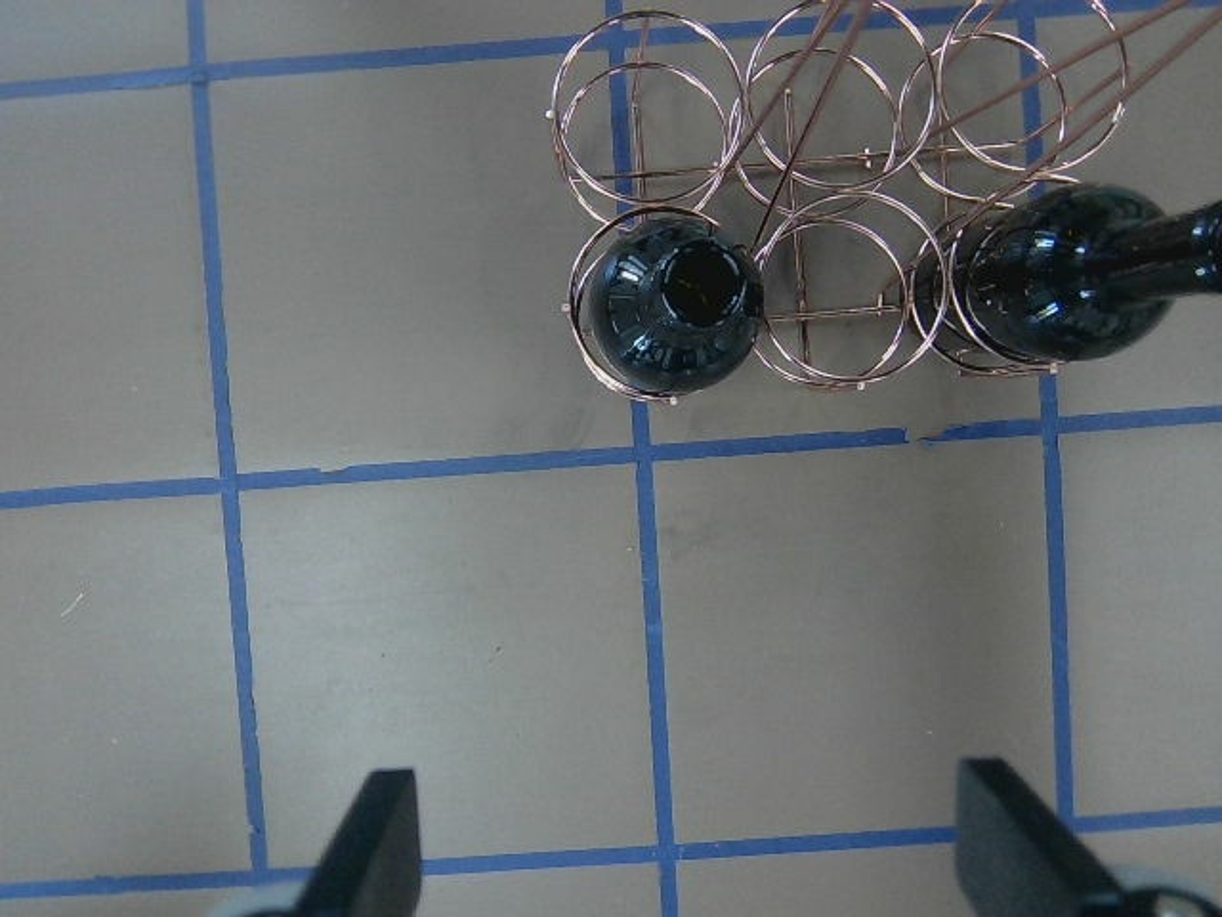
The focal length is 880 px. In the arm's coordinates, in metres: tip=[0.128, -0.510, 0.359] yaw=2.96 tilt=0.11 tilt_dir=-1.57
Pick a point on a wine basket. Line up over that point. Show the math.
Wine basket: at (821, 230)
Where the gripper would land: (650, 565)
Error right in the image ≈ 0.103 m
Error up in the image ≈ 0.195 m
Image right, in the arm's axes = (cos(yaw), sin(yaw)) = (cos(2.96), sin(2.96)) = (-0.984, 0.181)
Image up, in the arm's axes = (-sin(yaw), cos(yaw)) = (-0.181, -0.984)
Move = error right * image right + error up * image up = 0.103 * (-0.984, 0.181) + 0.195 * (-0.181, -0.984) = (-0.137, -0.173) m
New position = tip + move = (0.128, -0.510) + (-0.137, -0.173) = (-0.009, -0.683) m
Distance to move = sqrt((-0.137)^2 + (-0.173)^2) = 0.221 m
Lined up before moving (within 0.02 m)? 0.221 >= 0.02, so no
